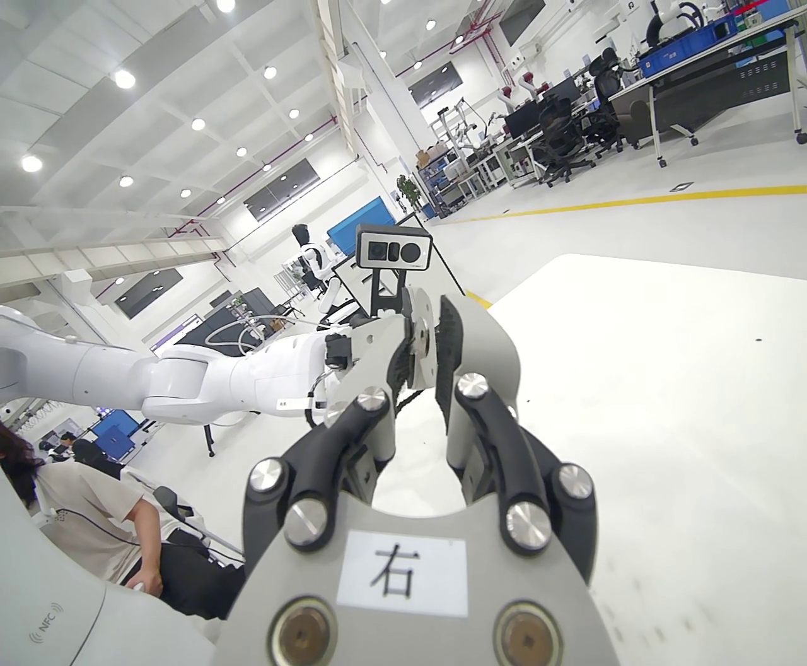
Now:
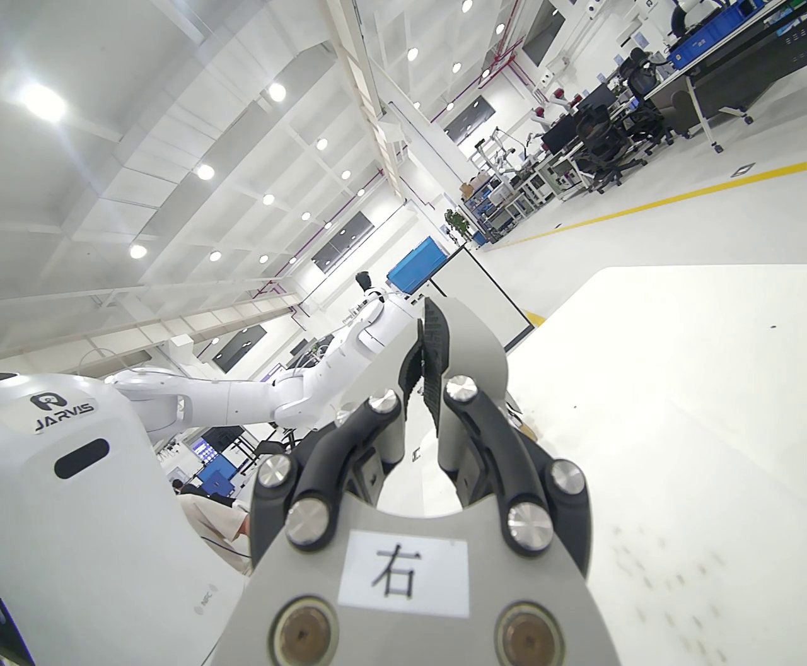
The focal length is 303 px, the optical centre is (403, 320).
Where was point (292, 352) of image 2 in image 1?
[212, 303]
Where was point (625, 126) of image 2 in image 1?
[582, 125]
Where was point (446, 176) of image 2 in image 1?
[404, 139]
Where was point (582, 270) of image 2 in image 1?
[521, 258]
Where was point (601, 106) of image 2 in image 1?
[565, 99]
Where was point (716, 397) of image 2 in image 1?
[694, 409]
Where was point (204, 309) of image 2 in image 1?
[108, 243]
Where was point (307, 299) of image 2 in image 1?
[235, 247]
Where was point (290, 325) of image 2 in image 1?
[212, 273]
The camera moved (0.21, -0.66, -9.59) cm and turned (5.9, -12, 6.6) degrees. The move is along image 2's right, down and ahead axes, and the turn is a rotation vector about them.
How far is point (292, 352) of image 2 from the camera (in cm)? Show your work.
Match in image 1: (212, 303)
Lens distortion: small
With the camera's turn undone = (212, 303) rotated by (-5.9, 12, -6.6) degrees = (292, 351)
Parallax in y = 351 - 352 = -1 px, too small to triangulate
Depth by eye: about 638.5 cm
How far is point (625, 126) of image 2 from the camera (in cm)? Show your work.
Match in image 1: (582, 125)
Lens distortion: too large to triangulate
Depth by eye: about 324.6 cm
